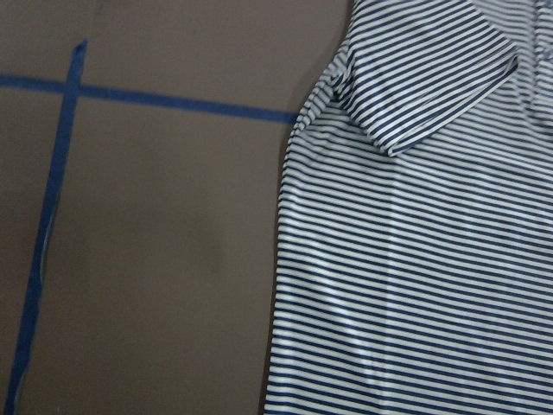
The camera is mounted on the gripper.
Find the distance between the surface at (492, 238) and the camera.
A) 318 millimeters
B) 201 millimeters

A

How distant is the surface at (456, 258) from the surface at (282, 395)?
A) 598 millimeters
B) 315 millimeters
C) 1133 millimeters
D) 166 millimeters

D

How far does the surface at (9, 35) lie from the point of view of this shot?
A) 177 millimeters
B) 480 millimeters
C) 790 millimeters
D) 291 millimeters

D

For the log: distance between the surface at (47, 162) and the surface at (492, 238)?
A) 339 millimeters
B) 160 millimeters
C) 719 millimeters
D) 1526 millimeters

A

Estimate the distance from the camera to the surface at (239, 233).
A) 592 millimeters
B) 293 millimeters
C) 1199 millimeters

B

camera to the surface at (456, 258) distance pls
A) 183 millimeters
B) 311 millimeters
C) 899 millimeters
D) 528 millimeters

B

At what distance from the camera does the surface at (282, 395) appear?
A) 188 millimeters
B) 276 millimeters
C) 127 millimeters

B

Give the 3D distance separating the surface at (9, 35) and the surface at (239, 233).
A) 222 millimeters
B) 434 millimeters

A

